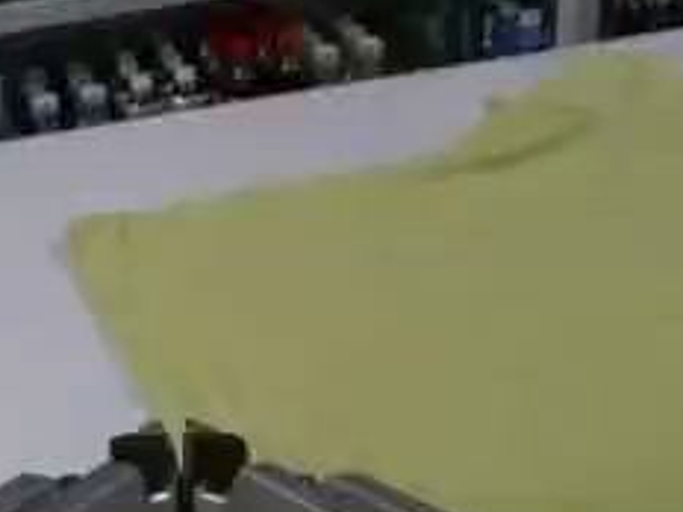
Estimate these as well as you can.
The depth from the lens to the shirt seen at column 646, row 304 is 47 centimeters.
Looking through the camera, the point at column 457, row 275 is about 50 centimeters away.
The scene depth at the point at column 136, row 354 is 44 centimeters.
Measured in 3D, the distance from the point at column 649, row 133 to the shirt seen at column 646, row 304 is 20 centimeters.
